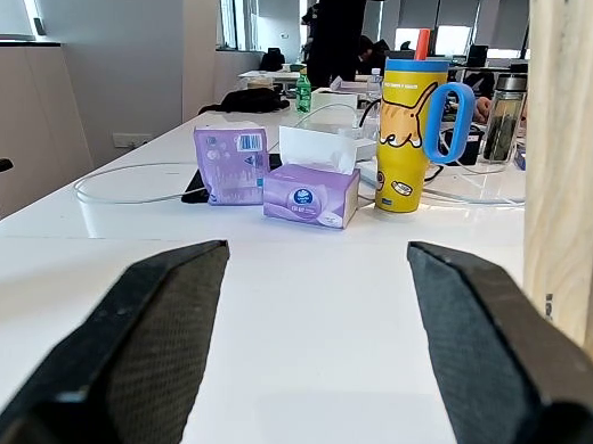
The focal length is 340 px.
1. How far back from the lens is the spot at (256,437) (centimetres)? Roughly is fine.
21 cm.
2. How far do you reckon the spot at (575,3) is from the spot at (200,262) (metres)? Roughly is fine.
0.17 m.
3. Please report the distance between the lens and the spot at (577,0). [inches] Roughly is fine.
5 in.
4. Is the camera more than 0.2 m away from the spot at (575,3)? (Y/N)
N.
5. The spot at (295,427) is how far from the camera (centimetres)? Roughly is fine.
22 cm.
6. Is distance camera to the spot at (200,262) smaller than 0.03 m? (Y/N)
N.
